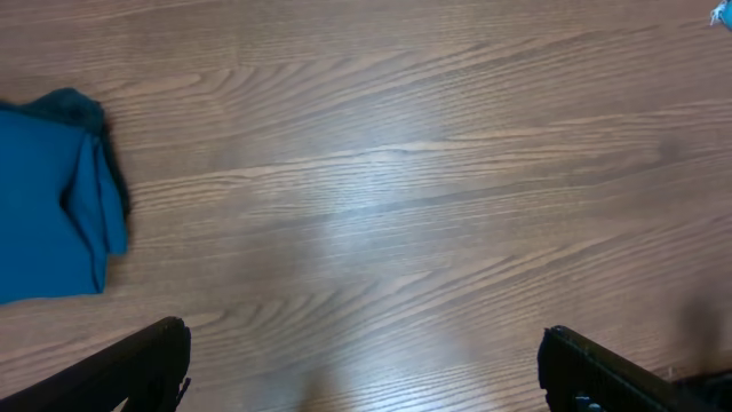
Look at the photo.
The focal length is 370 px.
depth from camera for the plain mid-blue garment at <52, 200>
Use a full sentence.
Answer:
The plain mid-blue garment at <52, 200> lies at roughly 318 mm from the camera.
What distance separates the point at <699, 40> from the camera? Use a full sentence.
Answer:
In camera coordinates, the point at <699, 40> has a depth of 537 mm.
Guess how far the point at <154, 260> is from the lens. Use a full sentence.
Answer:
In camera coordinates, the point at <154, 260> has a depth of 427 mm.
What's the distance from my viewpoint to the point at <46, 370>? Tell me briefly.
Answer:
The camera depth at the point at <46, 370> is 406 mm.
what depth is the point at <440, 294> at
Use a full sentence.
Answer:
The camera is separated from the point at <440, 294> by 465 mm.
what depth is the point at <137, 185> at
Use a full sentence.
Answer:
In this image, the depth of the point at <137, 185> is roughly 430 mm.
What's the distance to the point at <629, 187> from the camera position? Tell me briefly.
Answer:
The depth of the point at <629, 187> is 507 mm.
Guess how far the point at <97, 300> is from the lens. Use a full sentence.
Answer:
The point at <97, 300> lies at roughly 416 mm from the camera.
